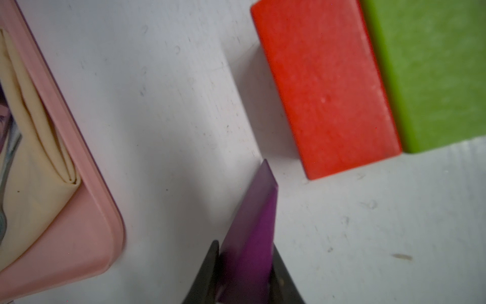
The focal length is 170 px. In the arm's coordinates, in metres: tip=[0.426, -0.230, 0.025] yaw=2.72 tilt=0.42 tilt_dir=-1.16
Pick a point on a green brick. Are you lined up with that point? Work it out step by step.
Green brick: at (427, 35)
Going straight down, the gripper lands at: (242, 245)
Gap right in the image ≈ 0.058 m
Gap up in the image ≈ 0.086 m
Image right, in the arm's axes = (cos(yaw), sin(yaw)) = (cos(2.72), sin(2.72)) = (-0.912, 0.409)
Image up, in the arm's axes = (-sin(yaw), cos(yaw)) = (-0.409, -0.912)
Move = gap right × image right + gap up × image up = 0.058 × (-0.912, 0.409) + 0.086 × (-0.409, -0.912) = (-0.088, -0.055) m
New position = tip + move = (0.426, -0.230) + (-0.088, -0.055) = (0.338, -0.285) m
Distance to move = √((-0.088)² + (-0.055)²) = 0.104 m
Lined up (within 0.02 m)? 0.104 ≥ 0.02, so no
